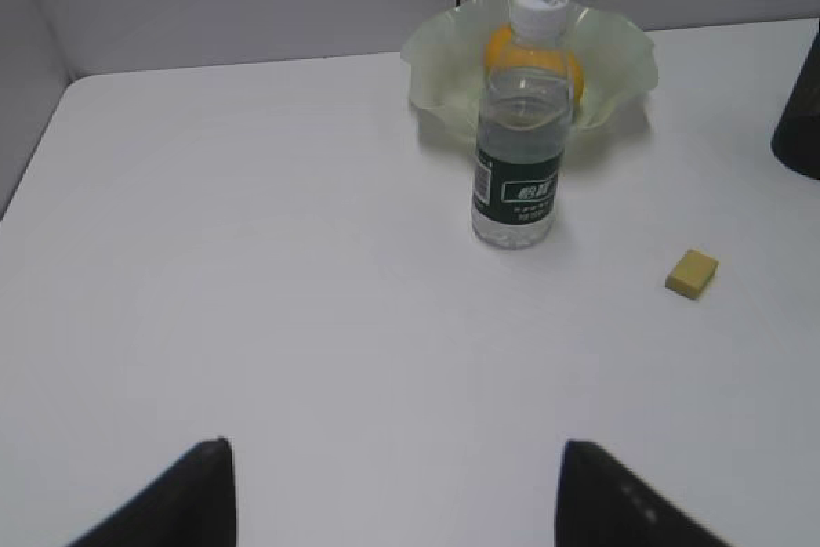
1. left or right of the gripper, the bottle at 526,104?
Right.
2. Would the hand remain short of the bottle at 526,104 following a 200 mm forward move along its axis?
Yes.
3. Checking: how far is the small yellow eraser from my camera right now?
455 mm.
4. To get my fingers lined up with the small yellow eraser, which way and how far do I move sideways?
207 mm to the right.
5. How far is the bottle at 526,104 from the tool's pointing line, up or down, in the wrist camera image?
39 mm up.
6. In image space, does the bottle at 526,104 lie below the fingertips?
No.
